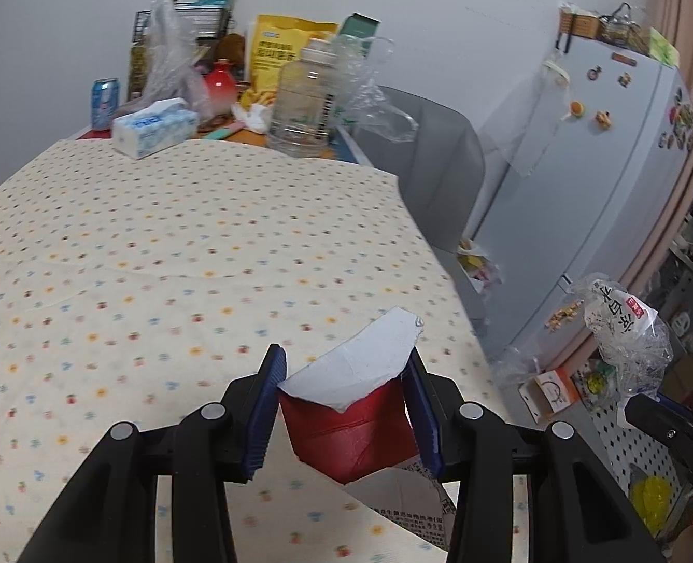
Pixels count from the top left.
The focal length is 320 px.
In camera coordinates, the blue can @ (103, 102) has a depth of 16.8 inches.
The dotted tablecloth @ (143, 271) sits 9.8 inches from the camera.
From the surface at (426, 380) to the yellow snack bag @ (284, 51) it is 31.0 inches.
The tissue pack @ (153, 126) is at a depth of 15.4 inches.
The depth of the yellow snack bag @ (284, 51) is 23.7 inches.
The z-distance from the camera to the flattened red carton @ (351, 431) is 4.1 inches.
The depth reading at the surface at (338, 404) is 3.6 inches.
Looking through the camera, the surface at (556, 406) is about 42.6 inches away.
